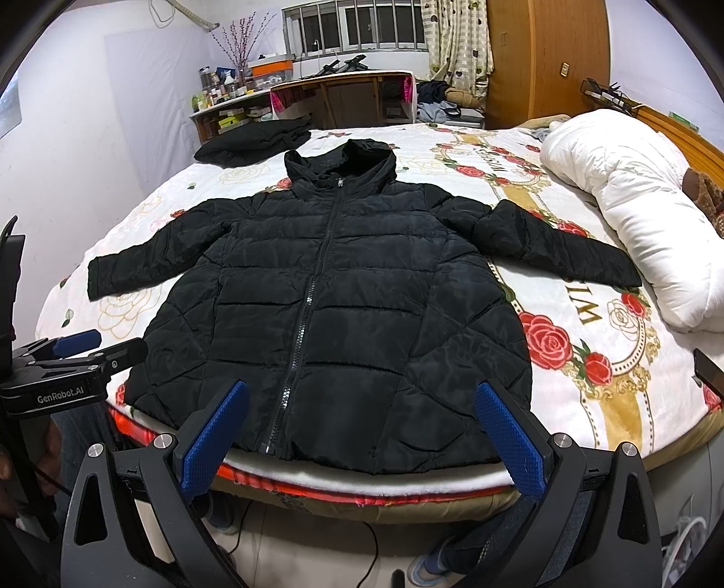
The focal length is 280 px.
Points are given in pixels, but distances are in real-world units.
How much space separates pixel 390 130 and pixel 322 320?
1.136m

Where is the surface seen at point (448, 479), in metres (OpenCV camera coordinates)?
(0.081, 0.161, 0.210)

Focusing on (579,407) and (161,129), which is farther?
(161,129)

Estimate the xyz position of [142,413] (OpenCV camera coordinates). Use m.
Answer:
(-0.287, 0.144, 0.263)

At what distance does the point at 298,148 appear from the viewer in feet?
3.204

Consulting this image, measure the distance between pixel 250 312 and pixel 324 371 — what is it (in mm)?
133

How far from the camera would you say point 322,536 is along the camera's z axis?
39.7cm

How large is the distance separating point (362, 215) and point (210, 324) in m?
0.308

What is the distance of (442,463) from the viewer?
0.204m

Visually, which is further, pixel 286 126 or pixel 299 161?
pixel 286 126

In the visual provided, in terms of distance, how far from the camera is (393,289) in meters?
0.346

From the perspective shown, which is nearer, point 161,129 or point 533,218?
point 533,218

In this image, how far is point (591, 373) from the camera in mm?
259

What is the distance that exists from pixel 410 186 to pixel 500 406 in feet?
1.749

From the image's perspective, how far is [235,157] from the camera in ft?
2.782

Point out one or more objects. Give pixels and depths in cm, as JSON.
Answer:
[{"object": "cluttered desk", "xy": [344, 82], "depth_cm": 126.1}]

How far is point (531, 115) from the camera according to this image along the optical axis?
99.4cm

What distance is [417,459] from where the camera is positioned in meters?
0.207
